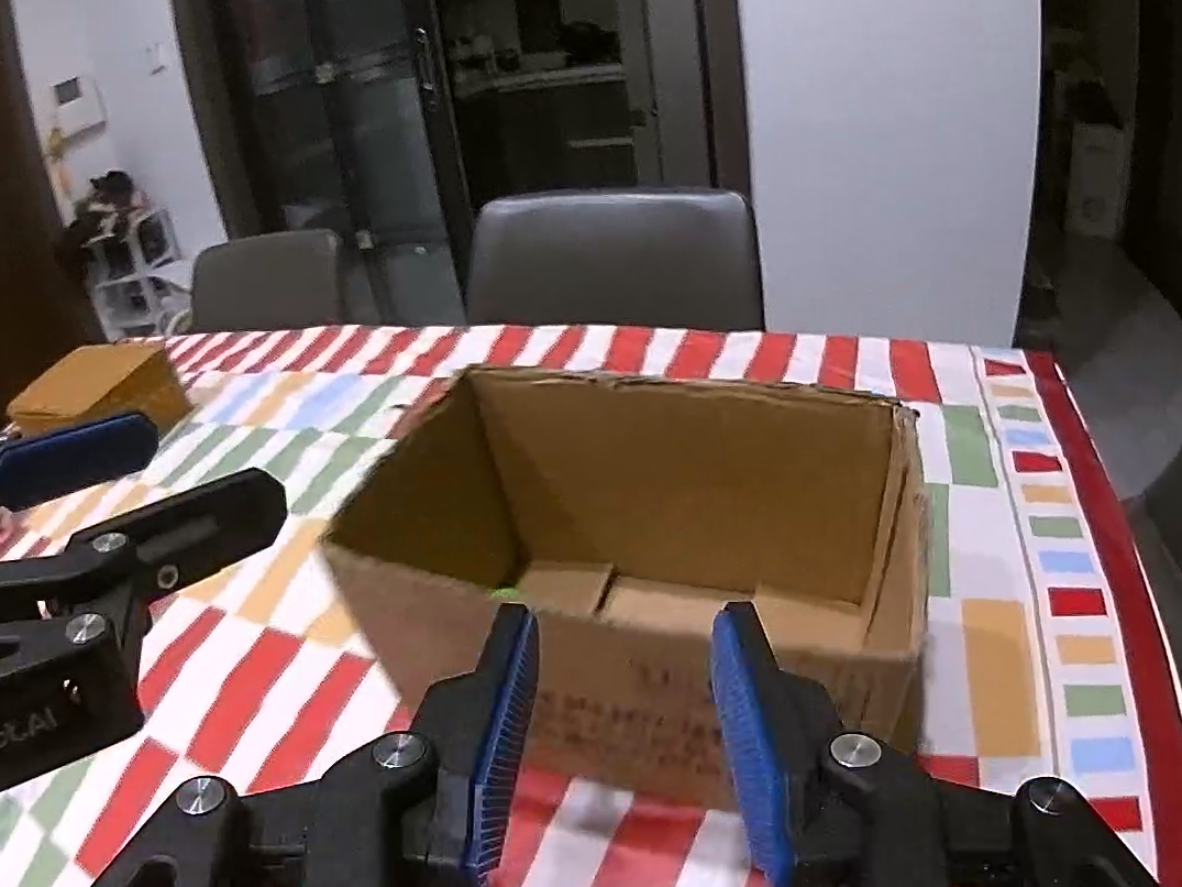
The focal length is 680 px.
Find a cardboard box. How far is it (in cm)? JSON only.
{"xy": [629, 504], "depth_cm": 38.0}
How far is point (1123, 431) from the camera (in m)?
1.572
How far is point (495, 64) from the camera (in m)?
3.352
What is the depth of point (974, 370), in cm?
57.4
